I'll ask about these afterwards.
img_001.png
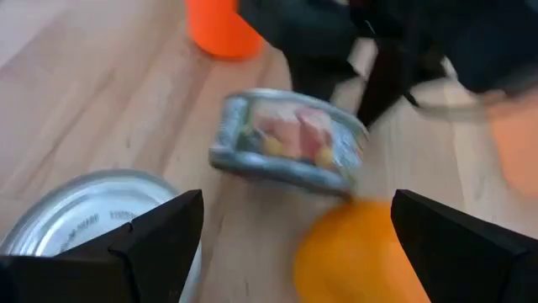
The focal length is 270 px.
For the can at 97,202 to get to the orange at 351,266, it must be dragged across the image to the right.
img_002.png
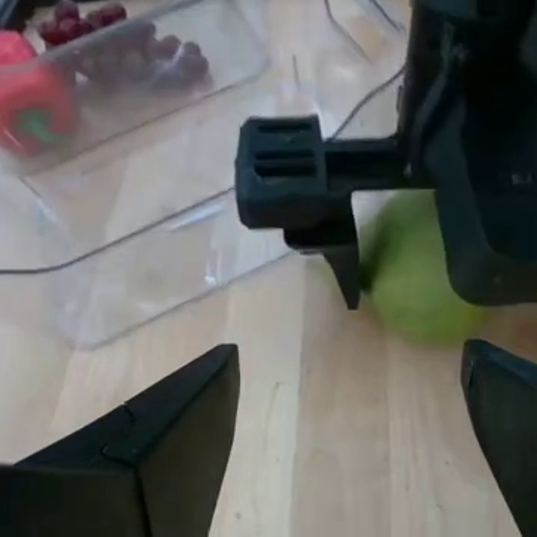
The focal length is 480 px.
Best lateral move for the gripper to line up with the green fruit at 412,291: right.
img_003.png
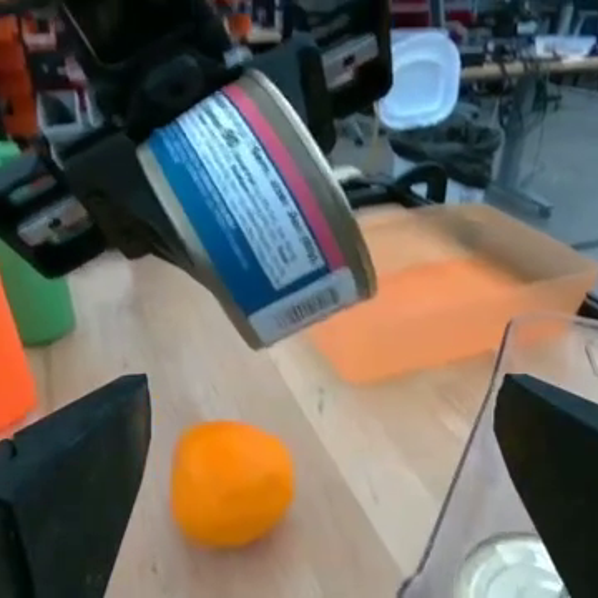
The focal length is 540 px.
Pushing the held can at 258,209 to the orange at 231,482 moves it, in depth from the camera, farther
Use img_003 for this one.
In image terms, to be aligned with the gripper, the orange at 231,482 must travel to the right.
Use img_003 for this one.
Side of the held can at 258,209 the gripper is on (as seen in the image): right
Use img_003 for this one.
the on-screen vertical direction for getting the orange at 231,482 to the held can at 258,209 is up
